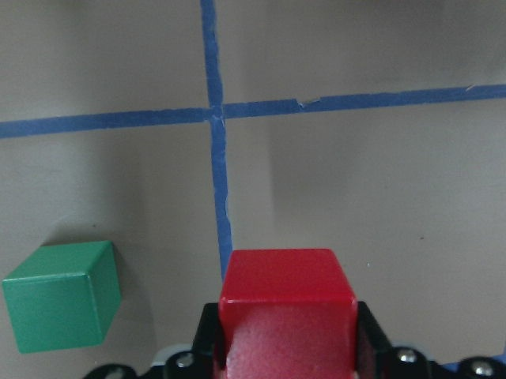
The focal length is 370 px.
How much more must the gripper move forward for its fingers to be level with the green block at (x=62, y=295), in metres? 0.048
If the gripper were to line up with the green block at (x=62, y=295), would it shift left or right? left
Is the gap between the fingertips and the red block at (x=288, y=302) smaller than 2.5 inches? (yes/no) yes
